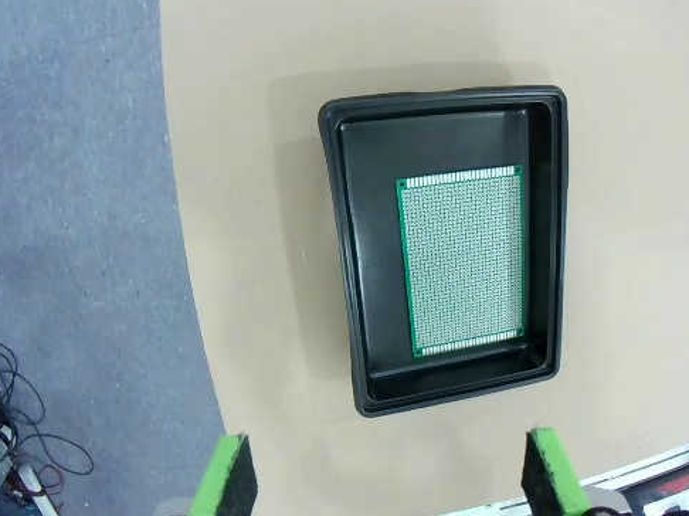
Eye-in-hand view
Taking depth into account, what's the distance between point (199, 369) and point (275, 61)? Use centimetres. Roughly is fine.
114 centimetres
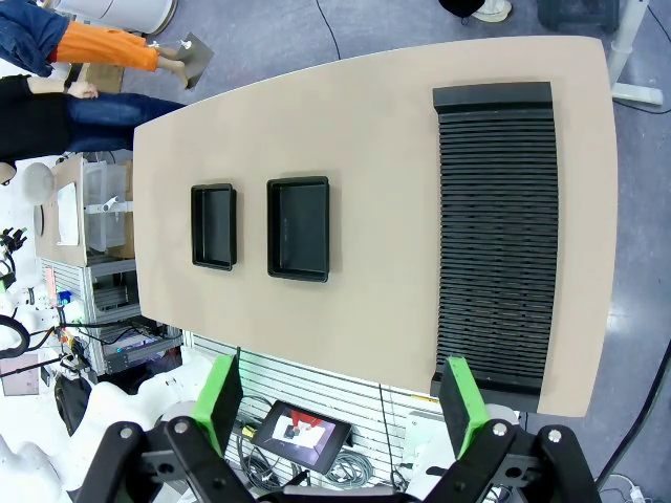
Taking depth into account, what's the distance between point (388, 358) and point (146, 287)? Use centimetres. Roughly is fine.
79 centimetres
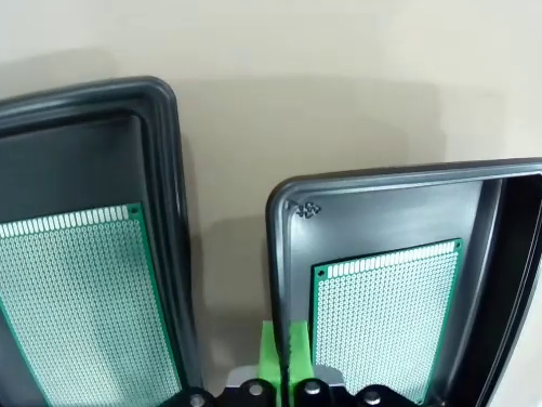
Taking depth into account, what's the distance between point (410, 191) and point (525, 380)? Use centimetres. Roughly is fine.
31 centimetres
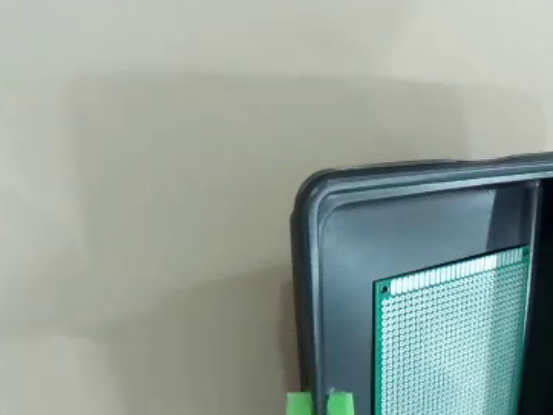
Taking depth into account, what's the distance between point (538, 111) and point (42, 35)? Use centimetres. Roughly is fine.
21 centimetres
